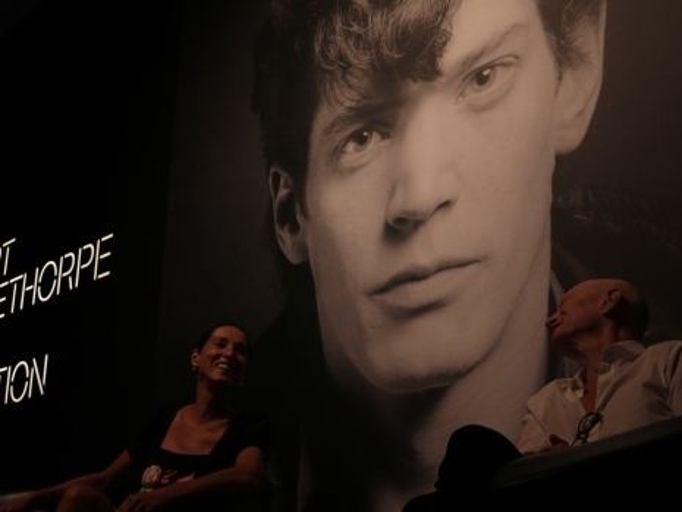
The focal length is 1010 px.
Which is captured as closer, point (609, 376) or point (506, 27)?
point (609, 376)

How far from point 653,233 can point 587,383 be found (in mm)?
369

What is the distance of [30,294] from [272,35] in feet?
6.03

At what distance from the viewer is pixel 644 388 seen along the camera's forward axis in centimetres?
214

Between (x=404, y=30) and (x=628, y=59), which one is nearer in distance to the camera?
(x=628, y=59)

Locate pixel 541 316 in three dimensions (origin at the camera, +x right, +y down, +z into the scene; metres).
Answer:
(0.49, 0.15, 2.47)

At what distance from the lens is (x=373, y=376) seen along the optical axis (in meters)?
2.91

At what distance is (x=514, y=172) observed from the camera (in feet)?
8.60

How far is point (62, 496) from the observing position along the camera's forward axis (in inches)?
116

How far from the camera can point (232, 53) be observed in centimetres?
374

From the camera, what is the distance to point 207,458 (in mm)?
2903

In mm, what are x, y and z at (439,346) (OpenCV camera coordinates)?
(267, 247, 2739)

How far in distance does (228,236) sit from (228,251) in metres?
0.06

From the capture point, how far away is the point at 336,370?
3.03m

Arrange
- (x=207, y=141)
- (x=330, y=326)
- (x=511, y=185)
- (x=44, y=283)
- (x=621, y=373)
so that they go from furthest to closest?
(x=44, y=283) > (x=207, y=141) > (x=330, y=326) > (x=511, y=185) > (x=621, y=373)

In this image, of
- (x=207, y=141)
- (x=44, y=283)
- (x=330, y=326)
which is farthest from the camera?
(x=44, y=283)

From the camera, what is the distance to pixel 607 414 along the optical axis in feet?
7.14

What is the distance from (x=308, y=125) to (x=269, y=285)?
543 mm

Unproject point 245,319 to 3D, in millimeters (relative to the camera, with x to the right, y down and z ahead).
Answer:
(-318, 210, 3347)

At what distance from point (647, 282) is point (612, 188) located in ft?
0.85

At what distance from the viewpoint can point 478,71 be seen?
2.81 m

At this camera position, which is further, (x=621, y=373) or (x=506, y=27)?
(x=506, y=27)

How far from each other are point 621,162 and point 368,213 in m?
0.86
